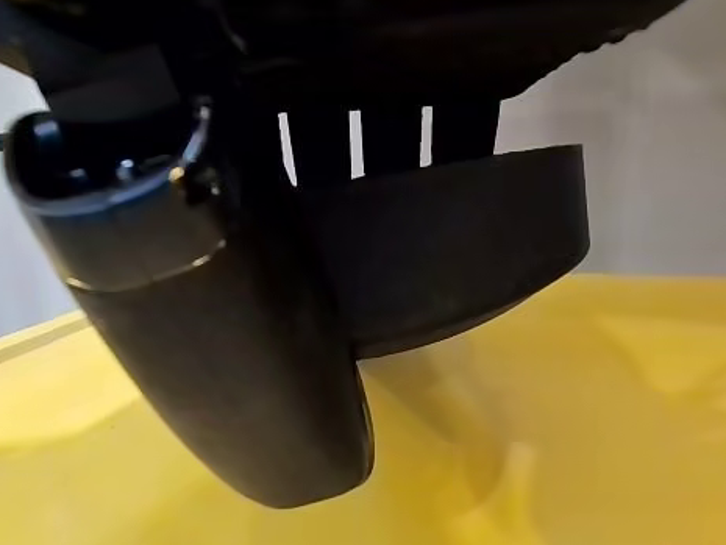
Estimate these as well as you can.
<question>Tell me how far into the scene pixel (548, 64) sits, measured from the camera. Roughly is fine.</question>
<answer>7 cm</answer>
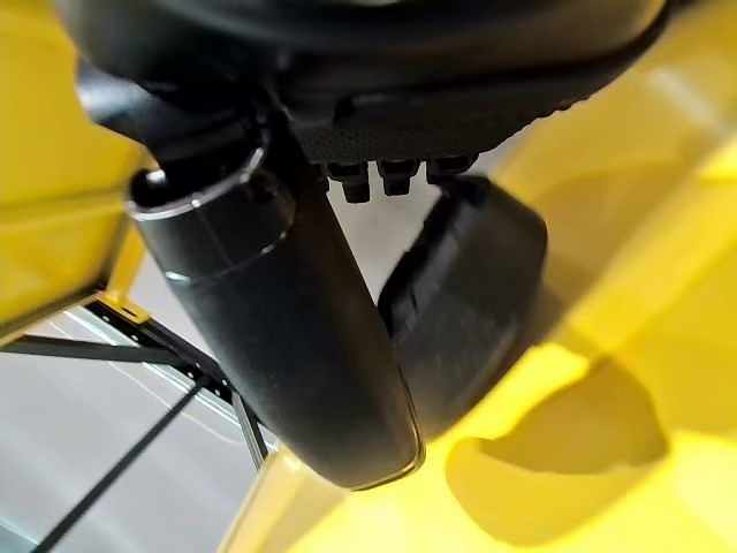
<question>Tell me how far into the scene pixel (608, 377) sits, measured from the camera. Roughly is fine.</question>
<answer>11 cm</answer>
